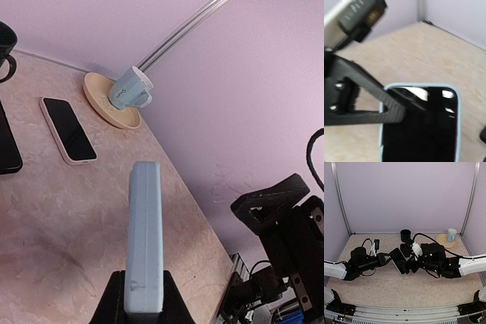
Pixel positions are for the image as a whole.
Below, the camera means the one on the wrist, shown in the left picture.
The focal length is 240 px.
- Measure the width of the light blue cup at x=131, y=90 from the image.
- 12.0 cm.
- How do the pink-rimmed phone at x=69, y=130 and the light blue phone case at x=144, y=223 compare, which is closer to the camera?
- The light blue phone case.
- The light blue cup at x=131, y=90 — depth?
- 60.3 cm.
